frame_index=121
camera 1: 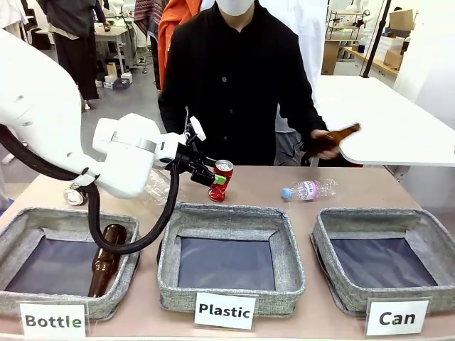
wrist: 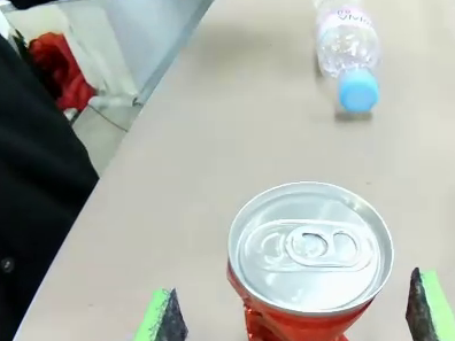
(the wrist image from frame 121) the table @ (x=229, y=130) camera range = 0.340 meters
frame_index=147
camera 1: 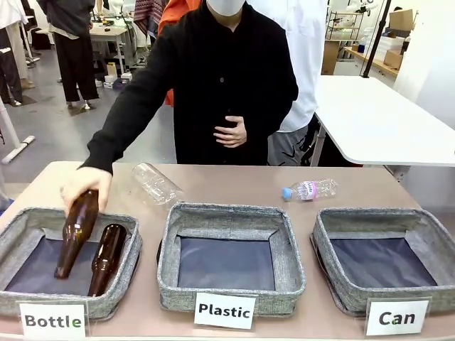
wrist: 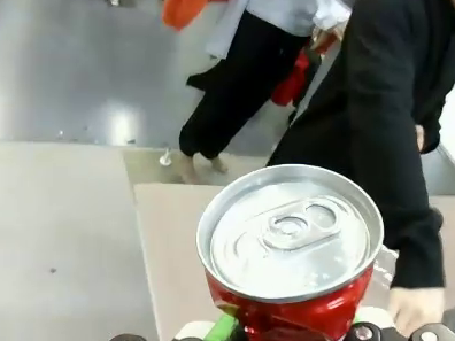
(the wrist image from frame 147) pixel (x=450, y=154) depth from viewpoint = 1.298 meters
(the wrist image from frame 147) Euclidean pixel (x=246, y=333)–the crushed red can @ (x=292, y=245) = 0.030 meters
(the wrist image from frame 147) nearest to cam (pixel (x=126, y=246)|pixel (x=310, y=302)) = pixel (x=310, y=302)
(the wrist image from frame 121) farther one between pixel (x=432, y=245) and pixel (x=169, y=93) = pixel (x=169, y=93)
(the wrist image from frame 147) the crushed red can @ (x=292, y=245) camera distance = 0.113 meters
